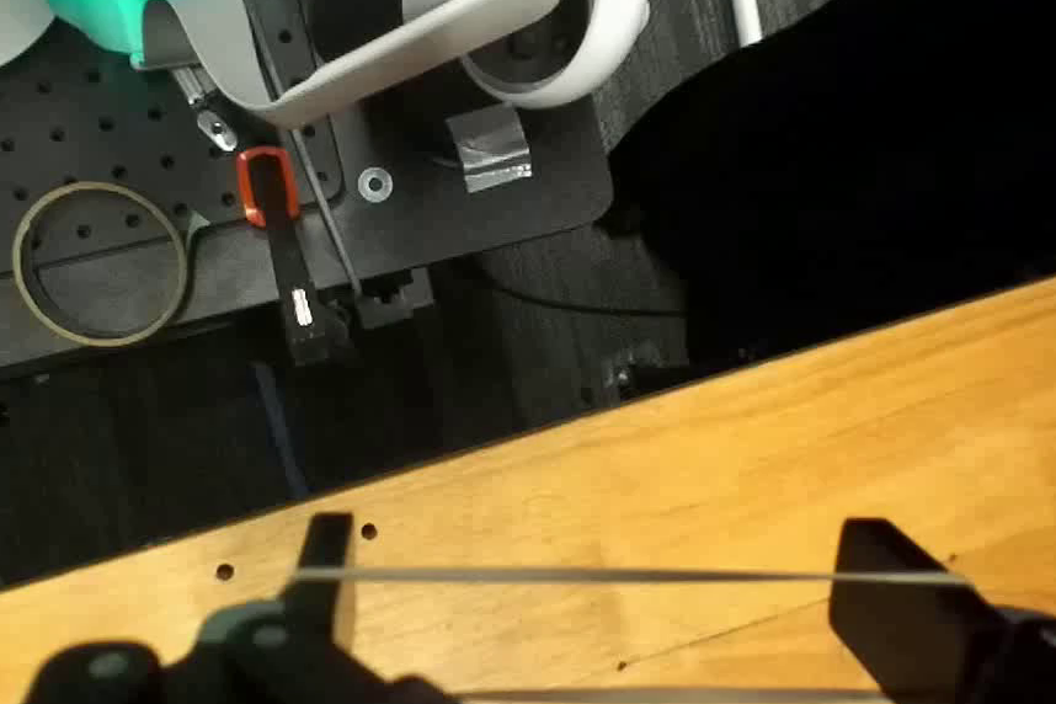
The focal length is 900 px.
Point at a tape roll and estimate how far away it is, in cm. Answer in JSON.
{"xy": [26, 280], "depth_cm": 45.2}
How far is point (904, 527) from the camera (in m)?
0.526
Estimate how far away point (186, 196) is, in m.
0.463
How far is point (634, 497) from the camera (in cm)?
50.3
